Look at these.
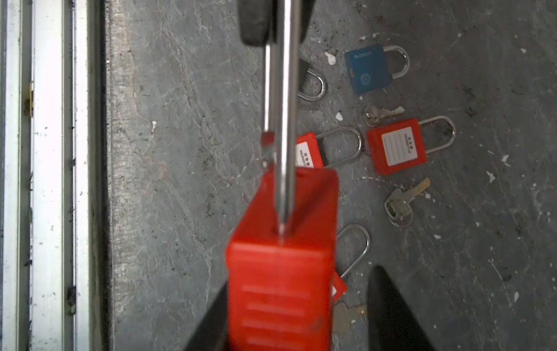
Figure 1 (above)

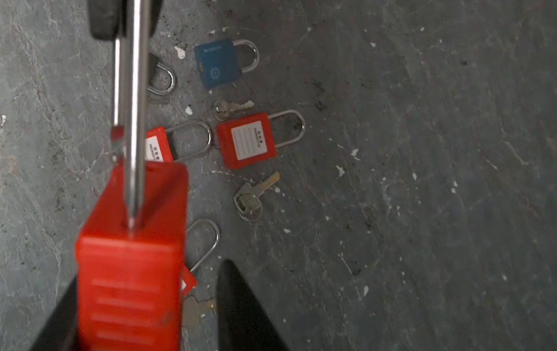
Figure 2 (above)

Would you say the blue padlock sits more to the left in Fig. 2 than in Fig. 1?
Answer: Yes.
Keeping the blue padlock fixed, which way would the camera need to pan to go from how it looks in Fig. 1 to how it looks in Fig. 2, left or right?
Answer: Right.
